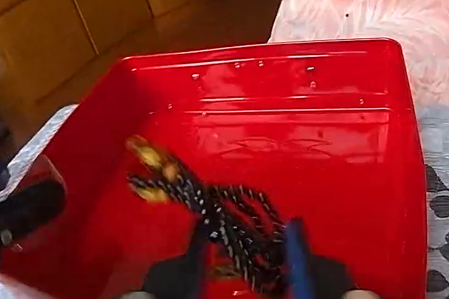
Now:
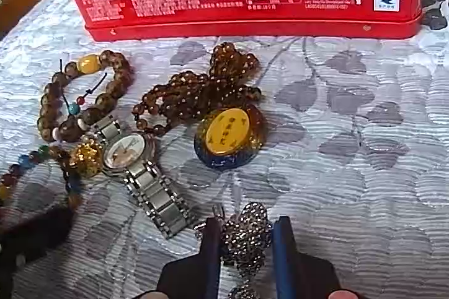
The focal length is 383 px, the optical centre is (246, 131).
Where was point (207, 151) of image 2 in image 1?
out of view
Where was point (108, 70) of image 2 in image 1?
out of view
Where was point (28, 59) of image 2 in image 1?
out of view
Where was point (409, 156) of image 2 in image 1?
out of view
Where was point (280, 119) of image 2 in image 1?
out of view
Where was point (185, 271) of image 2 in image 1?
on the gripper
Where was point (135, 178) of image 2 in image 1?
out of view
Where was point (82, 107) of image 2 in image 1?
out of view
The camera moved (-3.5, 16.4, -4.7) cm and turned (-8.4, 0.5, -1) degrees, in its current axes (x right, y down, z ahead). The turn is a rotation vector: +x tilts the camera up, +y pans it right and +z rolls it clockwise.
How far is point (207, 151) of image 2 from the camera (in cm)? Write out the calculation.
Match in image 1: out of view, so can't triangulate
Estimated depth ≈ 17.7 cm
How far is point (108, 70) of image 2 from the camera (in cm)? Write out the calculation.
Match in image 1: out of view, so can't triangulate
Estimated depth ≈ 25.3 cm
